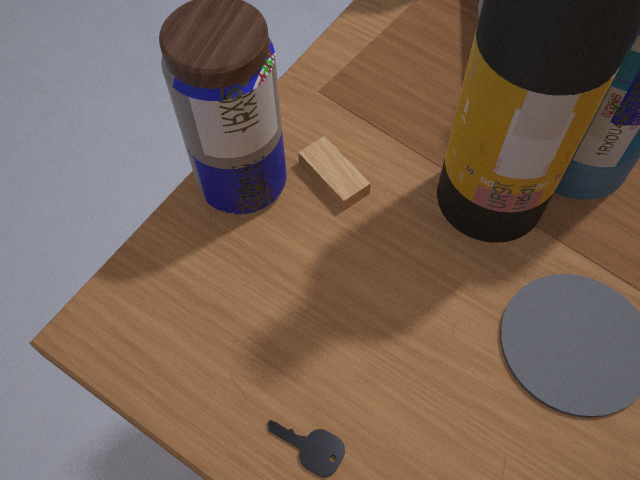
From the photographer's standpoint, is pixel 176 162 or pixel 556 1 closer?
pixel 556 1

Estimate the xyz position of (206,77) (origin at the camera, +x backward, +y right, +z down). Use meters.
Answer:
(-0.358, -0.060, -0.086)

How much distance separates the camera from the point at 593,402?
408 mm

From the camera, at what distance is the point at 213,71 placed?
0.356m

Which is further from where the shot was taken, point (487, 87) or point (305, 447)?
point (305, 447)

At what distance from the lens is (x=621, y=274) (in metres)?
0.453

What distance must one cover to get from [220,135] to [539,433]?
0.851ft

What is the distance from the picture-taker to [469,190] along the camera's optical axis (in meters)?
0.429

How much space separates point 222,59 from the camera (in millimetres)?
359

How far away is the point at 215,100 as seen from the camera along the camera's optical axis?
371mm

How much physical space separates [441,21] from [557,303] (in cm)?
26.7

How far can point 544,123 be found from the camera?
1.163 ft

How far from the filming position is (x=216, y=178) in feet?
1.439

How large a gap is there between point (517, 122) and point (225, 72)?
0.157m

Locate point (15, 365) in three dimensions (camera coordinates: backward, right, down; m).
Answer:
(-1.360, -0.614, 0.253)

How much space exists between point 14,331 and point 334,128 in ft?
3.682

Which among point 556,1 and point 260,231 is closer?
point 556,1
